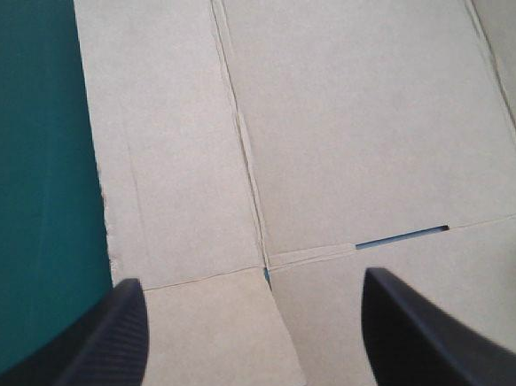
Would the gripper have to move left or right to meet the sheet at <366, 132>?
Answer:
The sheet at <366, 132>? right.
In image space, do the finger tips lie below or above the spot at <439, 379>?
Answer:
In the picture, the finger tips are above the spot at <439, 379>.
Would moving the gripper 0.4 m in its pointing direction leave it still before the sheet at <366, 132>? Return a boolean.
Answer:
False
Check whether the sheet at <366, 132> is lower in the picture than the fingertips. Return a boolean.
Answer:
False.
